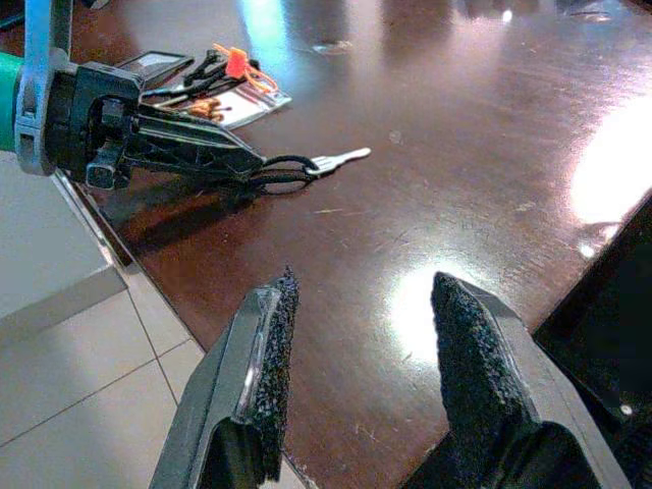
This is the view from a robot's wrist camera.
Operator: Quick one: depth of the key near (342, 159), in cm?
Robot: The key near (342, 159) has a depth from the camera of 27.9 cm.
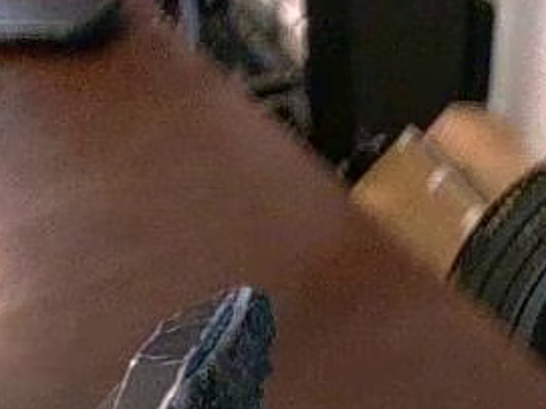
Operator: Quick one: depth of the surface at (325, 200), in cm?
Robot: The surface at (325, 200) has a depth from the camera of 42.5 cm.
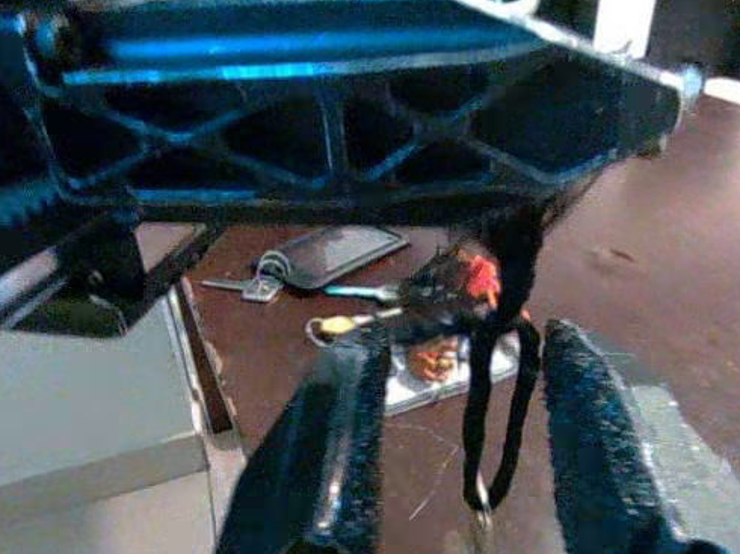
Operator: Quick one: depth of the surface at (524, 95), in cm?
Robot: The surface at (524, 95) has a depth from the camera of 7.4 cm.
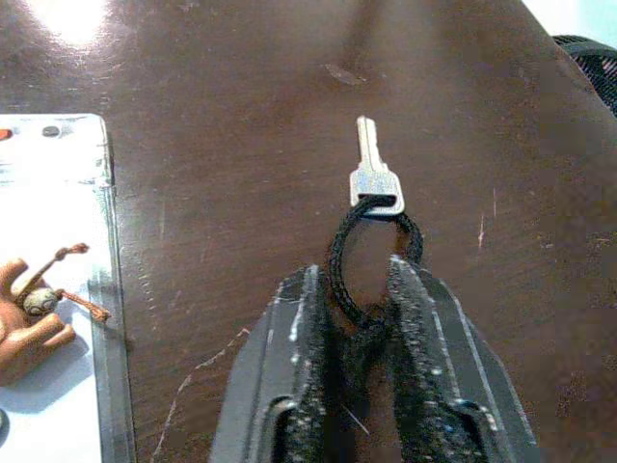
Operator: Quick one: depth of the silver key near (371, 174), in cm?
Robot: The silver key near (371, 174) has a depth from the camera of 14.0 cm.
